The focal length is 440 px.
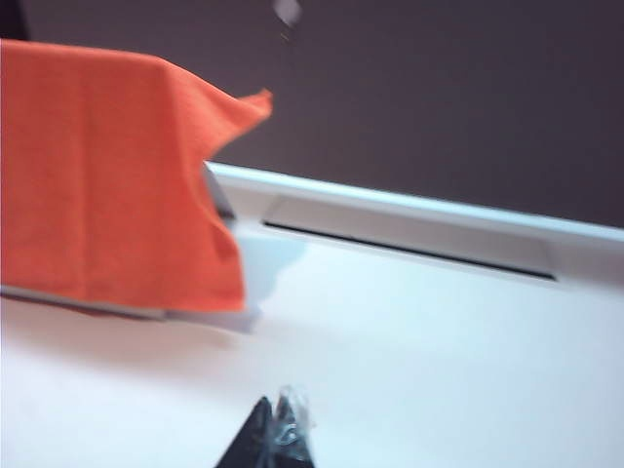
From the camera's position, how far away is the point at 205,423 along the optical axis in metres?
0.33

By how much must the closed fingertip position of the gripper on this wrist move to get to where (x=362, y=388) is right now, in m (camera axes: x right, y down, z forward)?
(0.046, 0.093, 0.275)

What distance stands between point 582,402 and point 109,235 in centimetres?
43.2

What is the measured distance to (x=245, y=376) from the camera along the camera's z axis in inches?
14.68

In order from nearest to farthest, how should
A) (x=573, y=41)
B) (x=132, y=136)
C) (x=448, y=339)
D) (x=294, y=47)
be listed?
(x=132, y=136) < (x=448, y=339) < (x=573, y=41) < (x=294, y=47)

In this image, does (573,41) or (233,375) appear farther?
(573,41)

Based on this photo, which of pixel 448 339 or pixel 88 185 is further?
pixel 448 339

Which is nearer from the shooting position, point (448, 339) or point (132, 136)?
point (132, 136)

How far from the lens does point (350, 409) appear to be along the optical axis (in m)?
0.35

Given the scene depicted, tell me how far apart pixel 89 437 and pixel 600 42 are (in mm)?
631

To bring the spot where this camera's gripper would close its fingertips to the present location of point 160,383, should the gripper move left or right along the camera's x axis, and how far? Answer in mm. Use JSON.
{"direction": "left", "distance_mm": 118}

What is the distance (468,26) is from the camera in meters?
0.53

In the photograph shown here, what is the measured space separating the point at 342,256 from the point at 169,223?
0.738ft

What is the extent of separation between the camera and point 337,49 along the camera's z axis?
0.58m

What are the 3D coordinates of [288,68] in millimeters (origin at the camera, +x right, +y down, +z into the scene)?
(-40, -224, 608)

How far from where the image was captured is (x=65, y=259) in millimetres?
410

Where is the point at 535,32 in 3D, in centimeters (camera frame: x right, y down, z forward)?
(25.2, -23.1, 51.5)

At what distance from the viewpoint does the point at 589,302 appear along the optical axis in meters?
0.50

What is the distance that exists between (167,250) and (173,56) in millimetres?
369

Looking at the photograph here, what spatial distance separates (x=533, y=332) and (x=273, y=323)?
260mm

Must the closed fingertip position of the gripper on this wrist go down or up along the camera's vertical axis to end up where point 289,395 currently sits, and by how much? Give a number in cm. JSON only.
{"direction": "down", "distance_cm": 9.5}

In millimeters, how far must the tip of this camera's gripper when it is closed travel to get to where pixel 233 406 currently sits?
275

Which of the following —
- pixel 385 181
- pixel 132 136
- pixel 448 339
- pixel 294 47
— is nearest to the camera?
pixel 132 136

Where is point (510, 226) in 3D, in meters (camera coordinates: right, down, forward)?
(0.273, -0.008, 0.630)

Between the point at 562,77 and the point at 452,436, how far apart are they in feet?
1.42

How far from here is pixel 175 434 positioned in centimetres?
32.3

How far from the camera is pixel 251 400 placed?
352 mm
